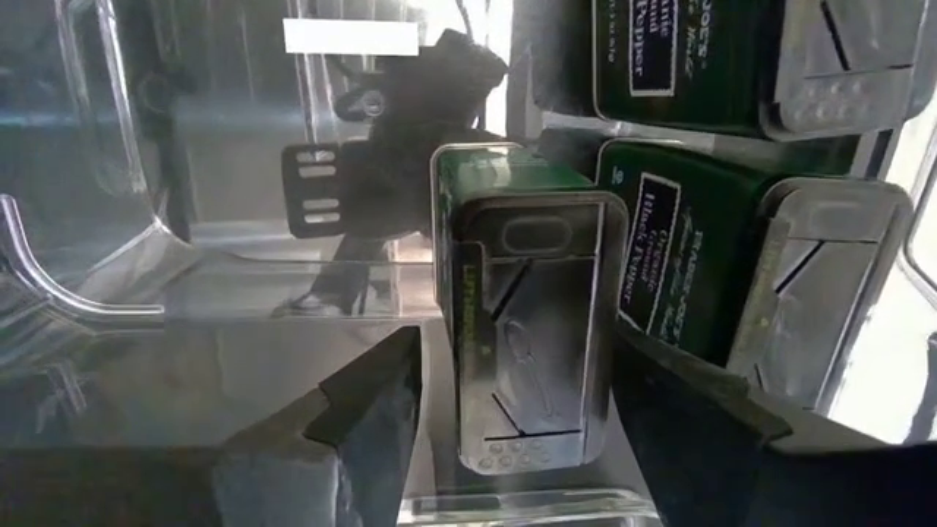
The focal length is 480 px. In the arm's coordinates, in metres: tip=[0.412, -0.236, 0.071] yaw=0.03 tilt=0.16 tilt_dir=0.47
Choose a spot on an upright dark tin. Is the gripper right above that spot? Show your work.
Upright dark tin: at (529, 322)
Where the gripper would land: (520, 347)
Error right in the picture ≈ -0.004 m
Error up in the picture ≈ 0.015 m
Picture right, in the arm's axes = (cos(yaw), sin(yaw)) = (cos(0.03), sin(0.03)) = (1.000, 0.030)
Picture up, in the arm's axes = (-sin(yaw), cos(yaw)) = (-0.030, 1.000)
Move = error right · picture right + error up · picture up = -0.004 · (1.000, 0.030) + 0.015 · (-0.030, 1.000) = (-0.004, 0.015) m
Target = tip + move = (0.412, -0.236) + (-0.004, 0.015) = (0.408, -0.221) m
Length of the move = √((-0.004)² + 0.015²) = 0.016 m
Lined up (within 0.02 m)? 0.016 < 0.02, so yes
